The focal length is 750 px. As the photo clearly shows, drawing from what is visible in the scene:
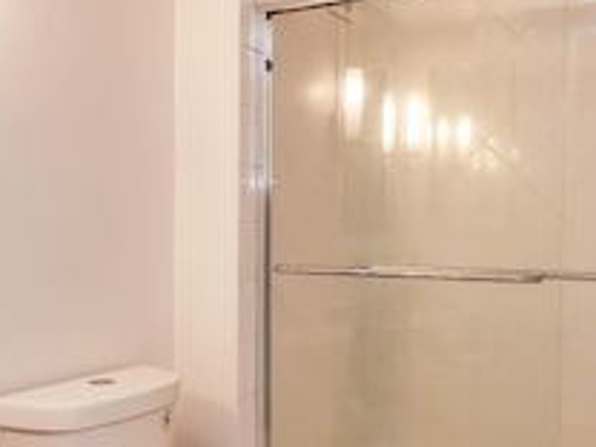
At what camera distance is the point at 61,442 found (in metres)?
1.48

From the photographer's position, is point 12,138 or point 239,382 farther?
point 239,382

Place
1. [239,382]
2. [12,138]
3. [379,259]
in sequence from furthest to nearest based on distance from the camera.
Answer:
[379,259] > [239,382] > [12,138]

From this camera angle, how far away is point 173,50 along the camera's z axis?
2.07 metres

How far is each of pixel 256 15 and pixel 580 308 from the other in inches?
47.6

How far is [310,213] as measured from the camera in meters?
2.23

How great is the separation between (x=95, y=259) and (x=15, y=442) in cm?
48

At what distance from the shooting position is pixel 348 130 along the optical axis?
2.37 metres

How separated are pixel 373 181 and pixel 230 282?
0.63 metres

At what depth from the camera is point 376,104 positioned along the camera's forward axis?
7.73 ft

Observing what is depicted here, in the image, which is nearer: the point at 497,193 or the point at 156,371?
the point at 156,371

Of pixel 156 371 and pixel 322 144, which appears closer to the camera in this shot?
pixel 156 371

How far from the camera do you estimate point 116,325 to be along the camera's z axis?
1.88m

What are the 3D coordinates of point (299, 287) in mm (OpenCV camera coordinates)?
(10, 191, 2182)

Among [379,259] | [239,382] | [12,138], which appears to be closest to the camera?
[12,138]

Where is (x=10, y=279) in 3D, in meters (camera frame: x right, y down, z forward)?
(-0.60, 0.12, 1.62)

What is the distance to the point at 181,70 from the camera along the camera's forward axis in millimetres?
2069

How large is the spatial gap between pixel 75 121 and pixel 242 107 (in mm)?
436

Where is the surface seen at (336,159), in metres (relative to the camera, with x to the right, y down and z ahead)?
(0.13, -0.20, 2.34)

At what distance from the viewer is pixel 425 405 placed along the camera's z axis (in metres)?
2.30

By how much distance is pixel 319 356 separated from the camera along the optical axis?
2.24 meters

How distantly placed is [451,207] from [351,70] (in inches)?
20.5

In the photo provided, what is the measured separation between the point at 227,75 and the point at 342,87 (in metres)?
0.46
